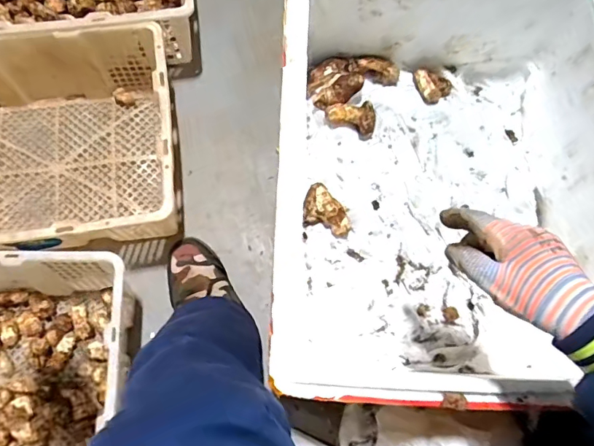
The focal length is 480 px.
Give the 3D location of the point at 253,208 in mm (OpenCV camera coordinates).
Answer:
(-77, -26, 851)

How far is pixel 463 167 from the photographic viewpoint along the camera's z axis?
75.6 centimetres

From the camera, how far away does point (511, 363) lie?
660mm

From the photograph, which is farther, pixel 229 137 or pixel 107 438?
pixel 229 137

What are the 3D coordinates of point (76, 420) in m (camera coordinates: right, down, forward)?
(-0.340, 0.303, 0.726)

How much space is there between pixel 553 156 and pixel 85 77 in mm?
783

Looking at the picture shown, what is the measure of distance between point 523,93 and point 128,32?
0.661m

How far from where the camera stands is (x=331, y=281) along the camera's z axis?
2.312 ft

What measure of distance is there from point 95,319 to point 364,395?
48.0 centimetres

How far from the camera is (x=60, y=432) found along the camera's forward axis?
73.4 centimetres

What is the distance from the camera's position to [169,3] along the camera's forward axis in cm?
88.7

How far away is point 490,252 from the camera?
1.348 feet

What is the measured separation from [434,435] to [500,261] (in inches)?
13.69

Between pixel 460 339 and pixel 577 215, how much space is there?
0.744 feet

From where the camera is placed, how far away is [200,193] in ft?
2.816

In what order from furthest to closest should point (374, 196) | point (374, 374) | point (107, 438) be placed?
point (374, 196), point (374, 374), point (107, 438)

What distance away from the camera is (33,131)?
0.869 meters

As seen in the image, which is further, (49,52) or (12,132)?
(12,132)

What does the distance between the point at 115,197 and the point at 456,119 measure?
594 mm

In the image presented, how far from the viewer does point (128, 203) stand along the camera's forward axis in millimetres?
840

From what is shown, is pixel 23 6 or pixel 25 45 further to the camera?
pixel 23 6

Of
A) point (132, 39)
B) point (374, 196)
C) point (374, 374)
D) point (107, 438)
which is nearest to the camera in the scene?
point (107, 438)

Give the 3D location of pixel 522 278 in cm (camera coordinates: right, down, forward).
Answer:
(17.6, 4.3, 37.7)
